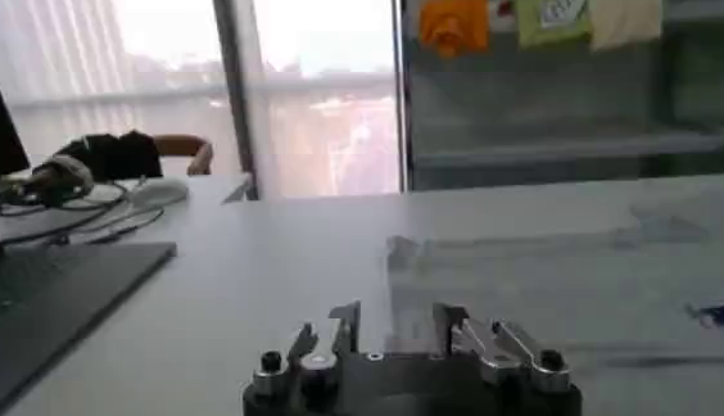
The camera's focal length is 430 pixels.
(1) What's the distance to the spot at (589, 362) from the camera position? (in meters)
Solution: Looks like 0.311 m.
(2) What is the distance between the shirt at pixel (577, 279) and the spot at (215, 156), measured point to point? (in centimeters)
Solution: Roughly 179.4 cm in a straight line.
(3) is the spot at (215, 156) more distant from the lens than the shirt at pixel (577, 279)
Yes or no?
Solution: Yes
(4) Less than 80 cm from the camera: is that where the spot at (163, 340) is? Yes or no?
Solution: Yes
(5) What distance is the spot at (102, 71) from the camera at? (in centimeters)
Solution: The spot at (102, 71) sits about 186.8 cm away.
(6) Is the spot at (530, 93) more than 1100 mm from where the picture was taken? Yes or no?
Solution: Yes
